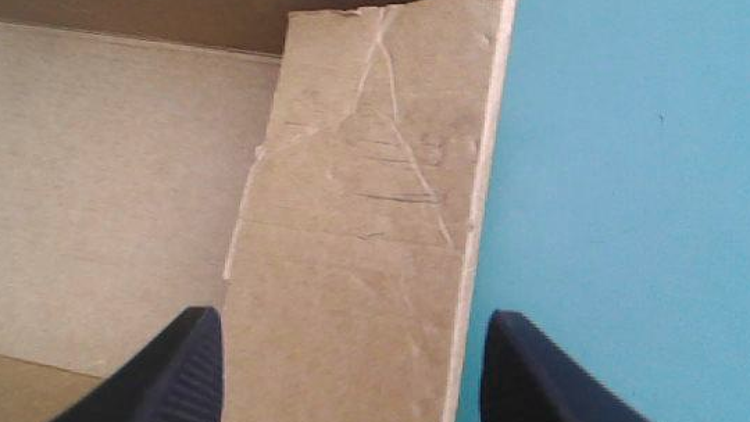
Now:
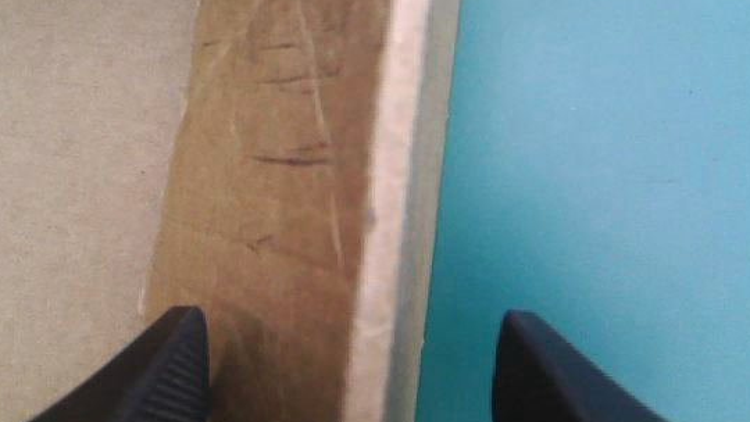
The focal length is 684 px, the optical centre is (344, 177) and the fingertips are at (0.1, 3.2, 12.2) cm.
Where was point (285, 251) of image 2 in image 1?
[398, 240]
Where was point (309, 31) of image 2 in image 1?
[406, 140]
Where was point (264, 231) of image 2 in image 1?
[376, 230]
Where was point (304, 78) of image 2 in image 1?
[405, 162]
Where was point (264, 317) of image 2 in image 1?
[385, 269]
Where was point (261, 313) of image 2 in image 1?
[382, 267]
